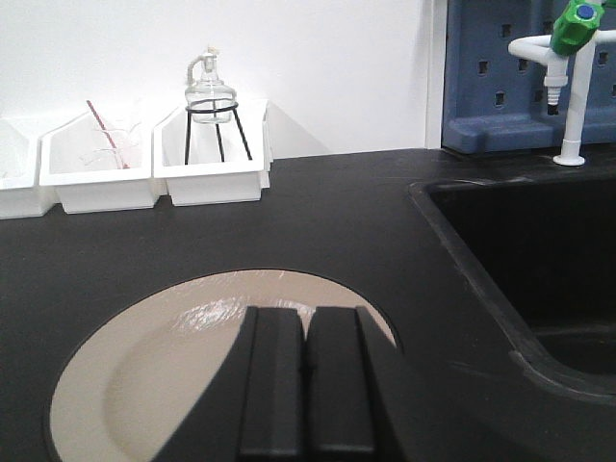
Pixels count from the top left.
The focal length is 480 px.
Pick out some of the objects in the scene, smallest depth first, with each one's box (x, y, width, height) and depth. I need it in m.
1. beige plate: [50, 270, 344, 192]; 0.312 m
2. white faucet: [508, 0, 108, 166]; 0.586 m
3. white plastic bin: [153, 99, 119, 107]; 0.679 m
4. glass jug: [185, 47, 51, 77]; 0.708 m
5. white plastic bin: [40, 106, 127, 108]; 0.740 m
6. black sink: [412, 179, 204, 214]; 0.748 m
7. blue plastic pegboard: [443, 0, 173, 154]; 0.838 m

